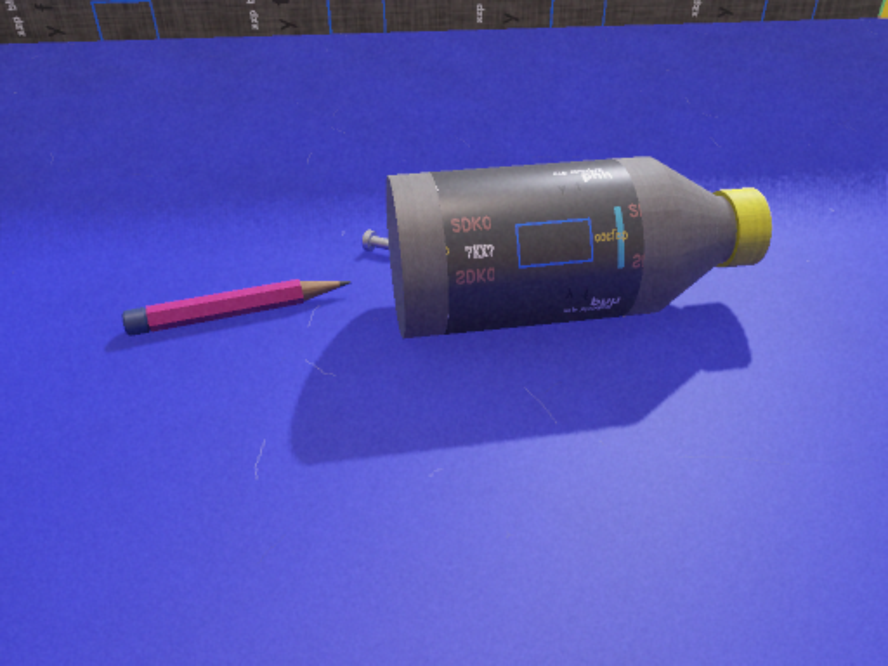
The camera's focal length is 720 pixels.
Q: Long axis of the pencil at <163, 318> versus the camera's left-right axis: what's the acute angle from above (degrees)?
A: 19
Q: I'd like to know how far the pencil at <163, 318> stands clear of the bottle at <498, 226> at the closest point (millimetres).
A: 17
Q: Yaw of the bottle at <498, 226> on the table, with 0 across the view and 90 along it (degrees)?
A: 9
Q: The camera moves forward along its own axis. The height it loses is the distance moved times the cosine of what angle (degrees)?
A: 54
